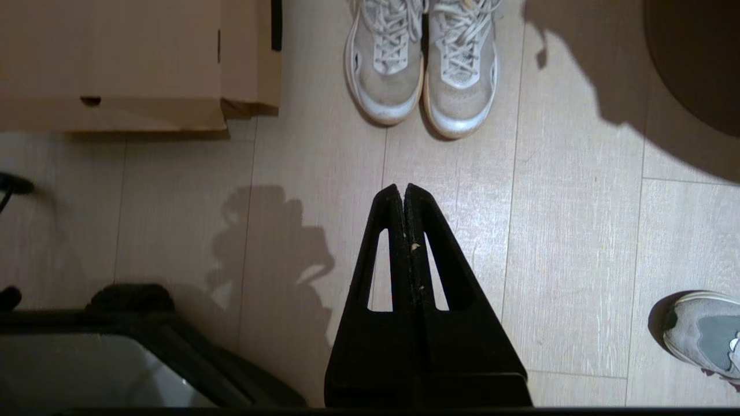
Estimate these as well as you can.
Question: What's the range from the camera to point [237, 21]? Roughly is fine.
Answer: 19 inches

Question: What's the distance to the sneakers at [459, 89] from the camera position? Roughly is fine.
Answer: 21 inches

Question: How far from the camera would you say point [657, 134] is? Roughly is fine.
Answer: 23 inches

